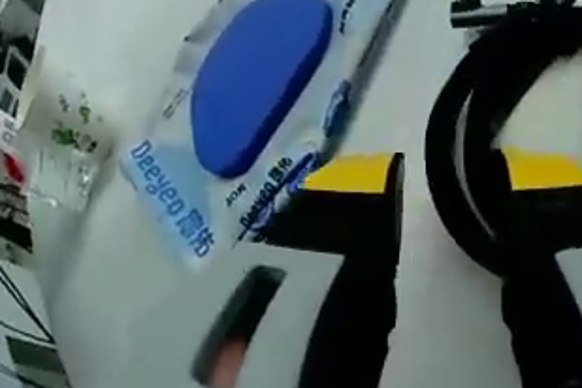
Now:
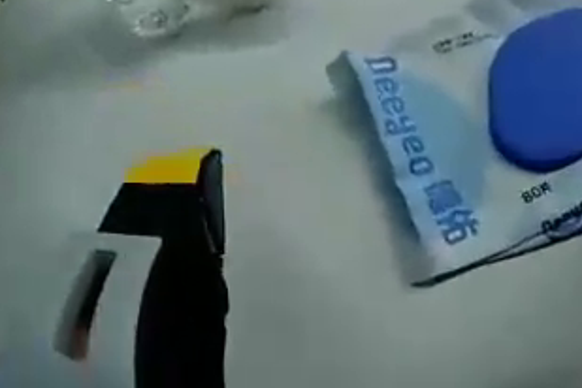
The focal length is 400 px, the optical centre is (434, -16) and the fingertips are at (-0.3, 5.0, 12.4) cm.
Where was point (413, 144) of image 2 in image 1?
[168, 194]
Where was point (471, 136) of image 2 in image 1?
[197, 169]
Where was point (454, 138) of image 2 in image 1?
[190, 176]
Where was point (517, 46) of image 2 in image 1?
[203, 77]
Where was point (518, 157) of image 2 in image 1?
[218, 170]
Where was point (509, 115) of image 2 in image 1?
[205, 140]
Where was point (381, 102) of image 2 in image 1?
[143, 175]
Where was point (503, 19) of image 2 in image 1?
[195, 62]
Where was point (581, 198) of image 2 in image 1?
[259, 188]
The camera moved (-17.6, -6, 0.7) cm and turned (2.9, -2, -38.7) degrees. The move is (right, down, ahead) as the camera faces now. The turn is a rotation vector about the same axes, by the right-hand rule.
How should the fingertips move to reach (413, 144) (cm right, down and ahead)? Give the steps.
In image 1: (168, 194)
Lens distortion: too large to triangulate
Estimated depth ≈ 15.7 cm
Right of the camera ≈ -0.9 cm
Down from the camera ≈ 6.7 cm
Offset = (right, down, depth) − fingertips = (-0.9, 6.7, 15.7) − (-0.3, 5.0, 12.4) = (-0.6, 1.7, 3.3) cm
Between the fingers? no
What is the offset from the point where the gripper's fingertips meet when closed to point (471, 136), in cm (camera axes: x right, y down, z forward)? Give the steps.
In image 1: (197, 169)
Lens distortion: too large to triangulate
Estimated depth ≈ 16.6 cm
Right of the camera ≈ 1.6 cm
Down from the camera ≈ 6.6 cm
Offset = (right, down, depth) − fingertips = (1.6, 6.6, 16.6) − (-0.3, 5.0, 12.4) = (1.9, 1.6, 4.2) cm
Between the fingers? no
